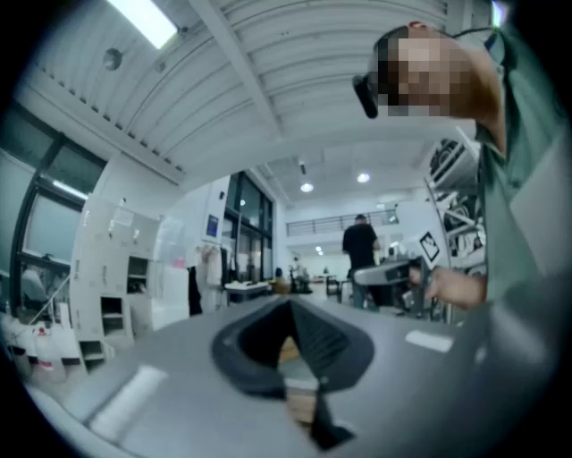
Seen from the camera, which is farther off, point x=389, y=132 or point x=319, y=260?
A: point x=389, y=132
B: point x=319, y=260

B: point x=319, y=260

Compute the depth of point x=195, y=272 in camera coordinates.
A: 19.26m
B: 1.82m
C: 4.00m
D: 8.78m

B: 1.82m

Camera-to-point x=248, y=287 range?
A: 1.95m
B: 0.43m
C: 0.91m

A: 1.95m

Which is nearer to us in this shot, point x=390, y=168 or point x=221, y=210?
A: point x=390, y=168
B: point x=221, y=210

B: point x=221, y=210

